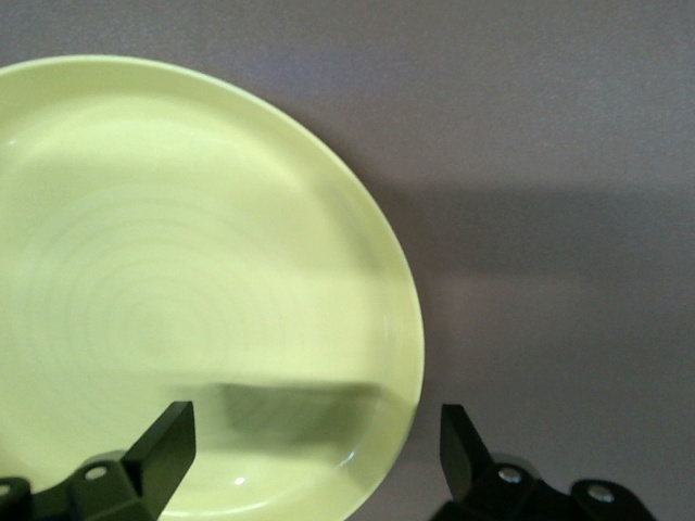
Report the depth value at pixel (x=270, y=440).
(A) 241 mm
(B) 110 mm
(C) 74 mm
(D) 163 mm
D
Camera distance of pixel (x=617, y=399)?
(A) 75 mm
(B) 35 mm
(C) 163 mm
C
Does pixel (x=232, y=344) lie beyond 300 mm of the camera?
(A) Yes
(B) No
B
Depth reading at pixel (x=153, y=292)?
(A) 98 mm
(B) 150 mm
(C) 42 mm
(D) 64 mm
B
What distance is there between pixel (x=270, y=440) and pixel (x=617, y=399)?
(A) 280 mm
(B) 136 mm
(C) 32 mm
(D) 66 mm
B
